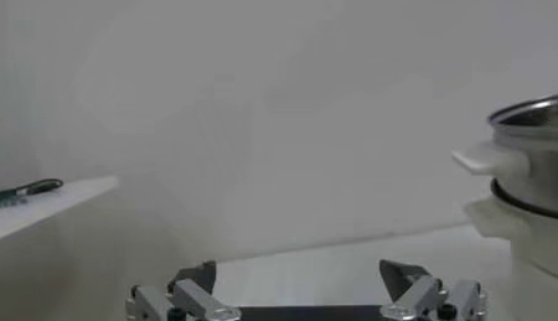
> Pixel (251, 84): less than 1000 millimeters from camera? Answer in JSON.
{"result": true}
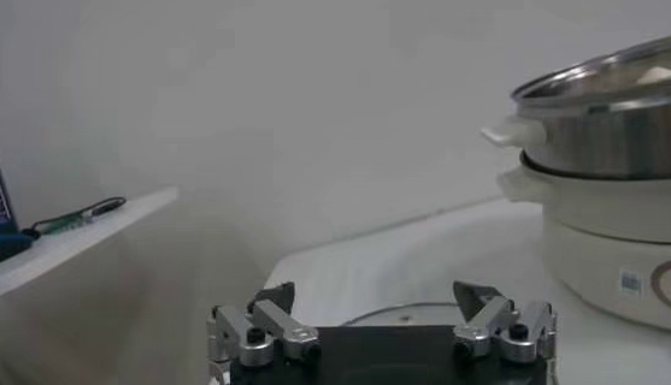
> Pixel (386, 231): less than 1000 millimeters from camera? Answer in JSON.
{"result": true}
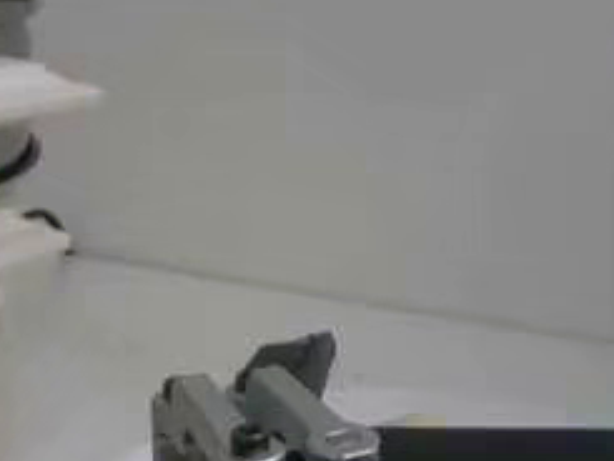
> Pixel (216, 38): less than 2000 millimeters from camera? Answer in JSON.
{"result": true}
